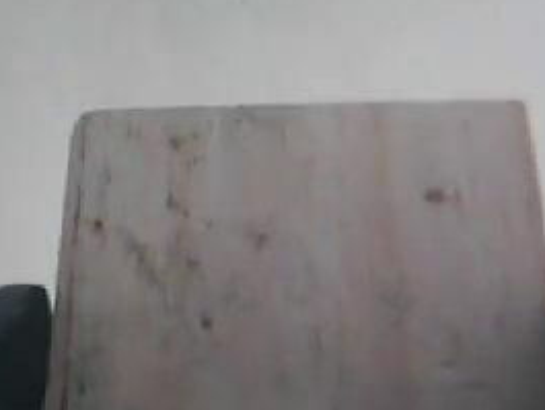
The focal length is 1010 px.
how much behind pixel x=529, y=382 is pixel x=50, y=31
25.5 centimeters.
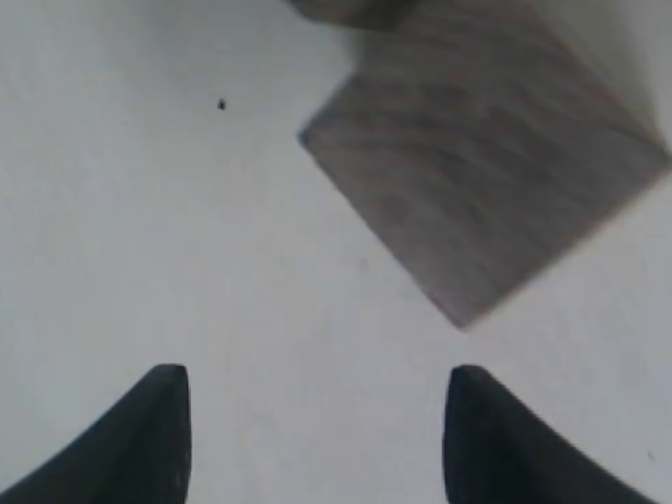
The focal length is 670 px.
how much behind pixel x=473, y=15 is pixel x=99, y=88
7.9 centimeters.
